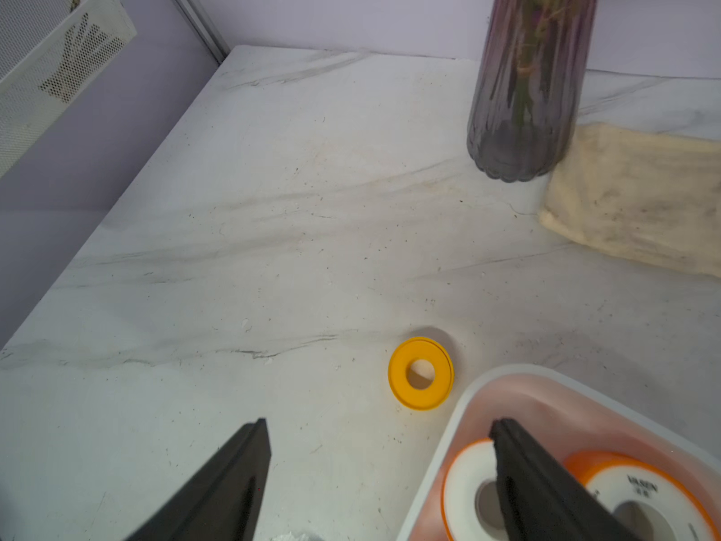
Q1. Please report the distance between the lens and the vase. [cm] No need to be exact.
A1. 25 centimetres

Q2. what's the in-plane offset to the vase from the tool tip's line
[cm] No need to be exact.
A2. 12 centimetres right, 9 centimetres up

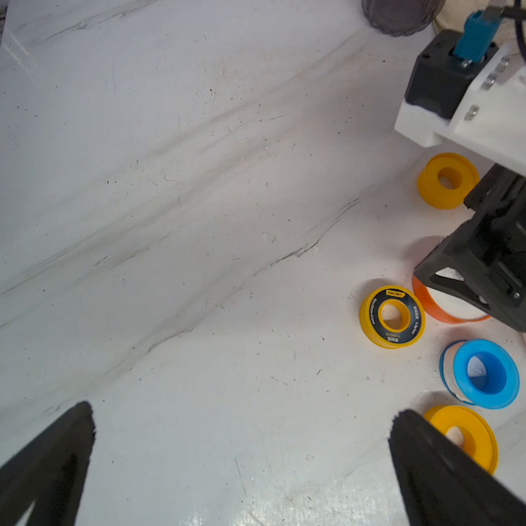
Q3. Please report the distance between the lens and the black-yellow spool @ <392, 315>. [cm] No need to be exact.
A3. 29 centimetres

